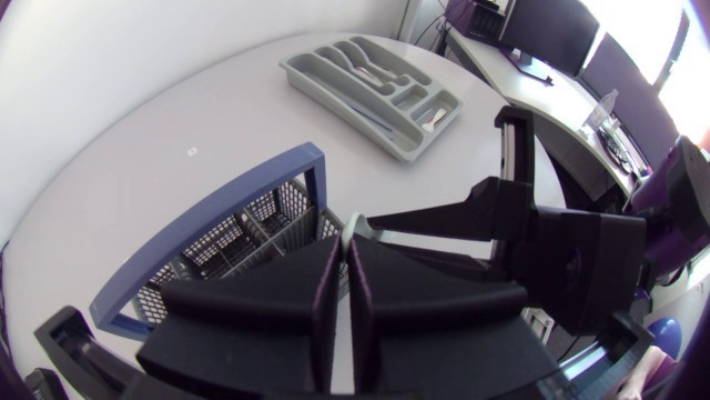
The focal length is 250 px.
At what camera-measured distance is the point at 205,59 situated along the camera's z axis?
0.548 m

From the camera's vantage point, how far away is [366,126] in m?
0.436

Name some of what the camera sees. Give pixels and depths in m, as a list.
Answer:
- drawer organizer (372, 77): 0.583 m
- blue handle (211, 209): 0.127 m

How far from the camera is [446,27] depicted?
104.8 cm

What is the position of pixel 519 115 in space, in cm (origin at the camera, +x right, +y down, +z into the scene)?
(9.9, -3.8, 11.4)

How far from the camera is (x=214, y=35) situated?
0.518m

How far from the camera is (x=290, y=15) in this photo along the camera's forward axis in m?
0.656

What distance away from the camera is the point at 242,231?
11.66 inches

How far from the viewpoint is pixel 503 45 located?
39.30 inches

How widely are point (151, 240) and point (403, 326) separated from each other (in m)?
0.140

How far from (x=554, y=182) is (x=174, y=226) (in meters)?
0.763

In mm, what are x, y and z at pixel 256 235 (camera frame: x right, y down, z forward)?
(-92, 56, 249)

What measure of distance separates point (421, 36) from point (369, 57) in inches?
31.73

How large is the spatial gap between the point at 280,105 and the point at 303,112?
0.183ft

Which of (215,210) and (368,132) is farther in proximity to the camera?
(368,132)

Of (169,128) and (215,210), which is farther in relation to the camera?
(169,128)

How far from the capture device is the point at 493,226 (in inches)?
4.08

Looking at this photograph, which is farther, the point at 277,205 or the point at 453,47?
the point at 453,47
